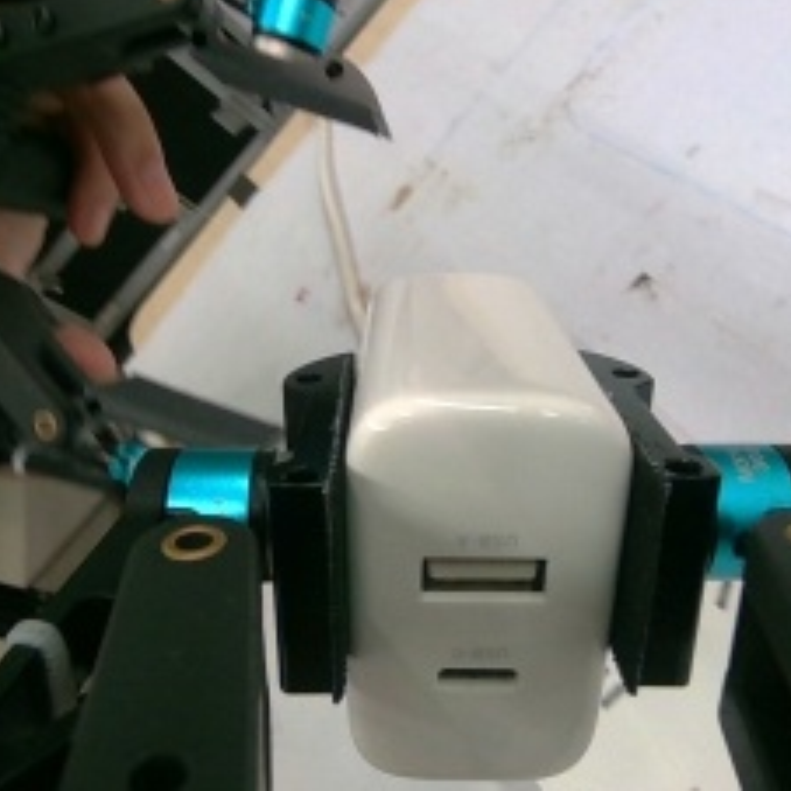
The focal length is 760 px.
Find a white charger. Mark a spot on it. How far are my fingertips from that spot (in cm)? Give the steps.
Where the fingertips would meet: at (440, 414), depth ≈ 11.2 cm
White charger: at (488, 449), depth ≈ 7.7 cm
Ahead = object depth - fingertip depth = 7.7 - 11.2 = -3.5 cm
Right of the fingertips ≈ 0.2 cm
Down from the fingertips ≈ 0.2 cm
Straight-line distance = sqrt(ahead^2 + right^2 + down^2) = sqrt((-3.5)^2 + 0.2^2 + 0.2^2) = 3.5 cm
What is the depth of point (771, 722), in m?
0.067
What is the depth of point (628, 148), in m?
0.316
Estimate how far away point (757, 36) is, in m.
0.297
